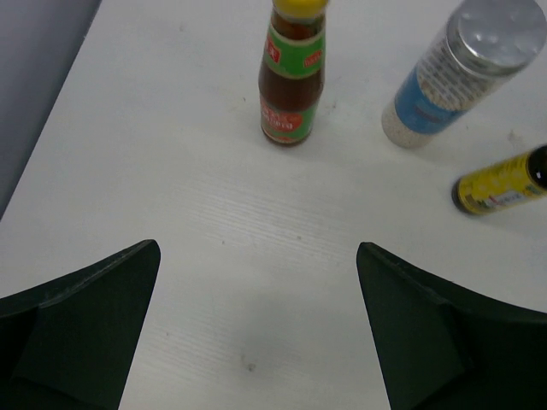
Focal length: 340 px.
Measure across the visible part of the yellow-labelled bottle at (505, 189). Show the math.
Physical size: about 3.7 cm
Opposite edges: (496, 164), (512, 206)
Apparent size = sqrt((512 - 496)^2 + (206 - 164)^2) = 45 px
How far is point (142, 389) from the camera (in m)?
0.30
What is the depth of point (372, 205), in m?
0.33
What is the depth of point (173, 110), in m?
0.35
